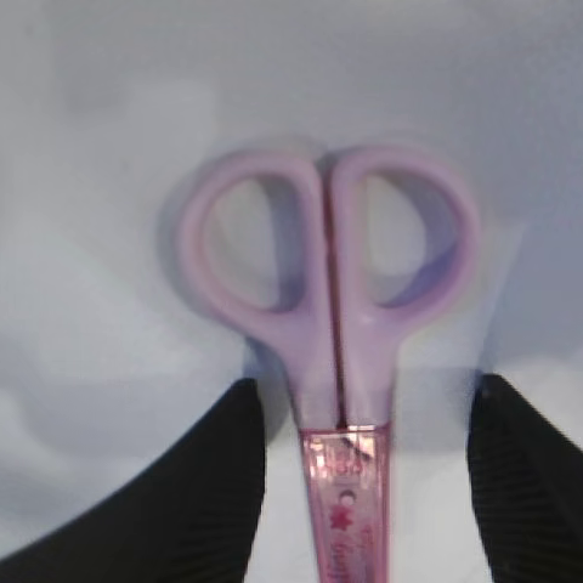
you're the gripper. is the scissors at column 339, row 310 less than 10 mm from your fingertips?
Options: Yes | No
No
